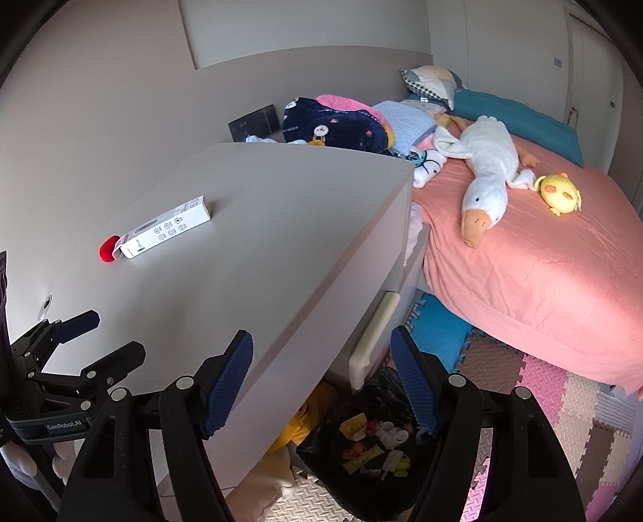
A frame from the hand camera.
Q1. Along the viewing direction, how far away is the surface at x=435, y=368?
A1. 8.2 centimetres

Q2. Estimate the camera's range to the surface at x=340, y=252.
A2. 22.3 centimetres

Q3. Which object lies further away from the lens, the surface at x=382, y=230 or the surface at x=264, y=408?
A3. The surface at x=382, y=230

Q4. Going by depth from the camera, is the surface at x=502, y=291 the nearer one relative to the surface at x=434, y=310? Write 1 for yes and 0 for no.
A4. 1

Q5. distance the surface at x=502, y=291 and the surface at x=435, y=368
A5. 77.3 centimetres

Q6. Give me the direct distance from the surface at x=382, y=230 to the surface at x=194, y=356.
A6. 24.0 centimetres

